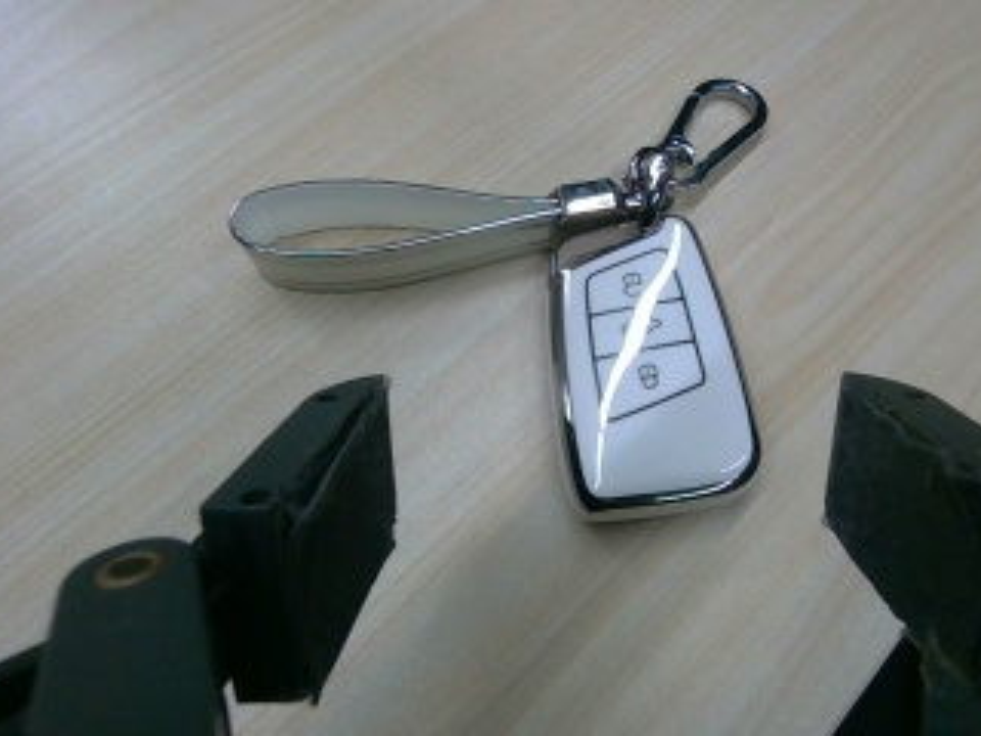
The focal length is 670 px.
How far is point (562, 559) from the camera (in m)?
0.135
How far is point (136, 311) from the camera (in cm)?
15.4
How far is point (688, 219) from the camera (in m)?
0.170
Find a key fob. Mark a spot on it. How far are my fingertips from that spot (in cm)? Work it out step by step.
Where the fingertips would meet: at (617, 412), depth ~ 11.4 cm
Key fob: at (654, 406), depth ~ 13.2 cm
Ahead = object depth - fingertip depth = 13.2 - 11.4 = 1.8 cm
Right of the fingertips ~ 0.9 cm
Down from the fingertips ~ 0.0 cm
Distance = sqrt(ahead**2 + right**2 + down**2) = sqrt(1.8**2 + 0.9**2 + 0.0**2) = 2.0 cm
